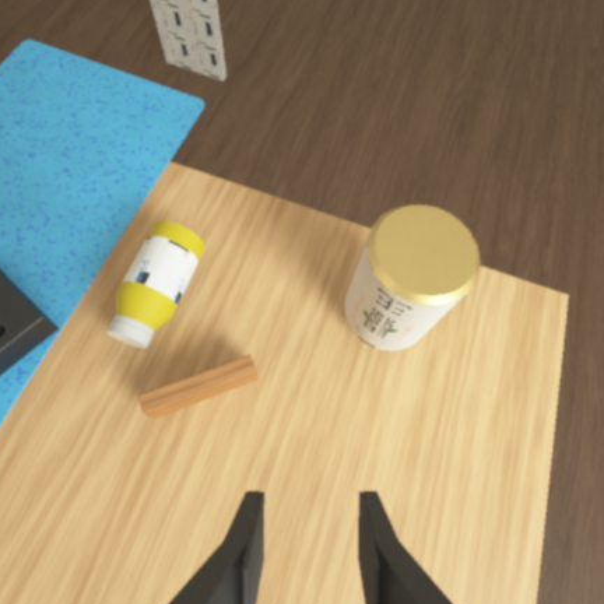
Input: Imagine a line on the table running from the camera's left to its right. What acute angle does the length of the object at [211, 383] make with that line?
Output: 22 degrees
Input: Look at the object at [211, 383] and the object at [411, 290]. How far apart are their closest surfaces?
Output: 3.4 inches
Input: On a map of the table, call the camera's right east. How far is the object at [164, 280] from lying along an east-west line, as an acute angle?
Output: 72 degrees
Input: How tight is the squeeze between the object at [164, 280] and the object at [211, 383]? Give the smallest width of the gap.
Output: 1.4 inches
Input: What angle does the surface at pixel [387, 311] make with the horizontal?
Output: 90 degrees
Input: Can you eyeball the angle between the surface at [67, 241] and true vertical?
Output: 90 degrees
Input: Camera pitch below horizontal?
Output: 67 degrees
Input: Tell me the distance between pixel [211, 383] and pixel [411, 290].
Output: 6.1 inches
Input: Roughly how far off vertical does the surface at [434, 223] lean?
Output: 90 degrees
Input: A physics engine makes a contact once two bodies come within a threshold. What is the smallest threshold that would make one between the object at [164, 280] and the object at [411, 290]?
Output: 5.0 inches
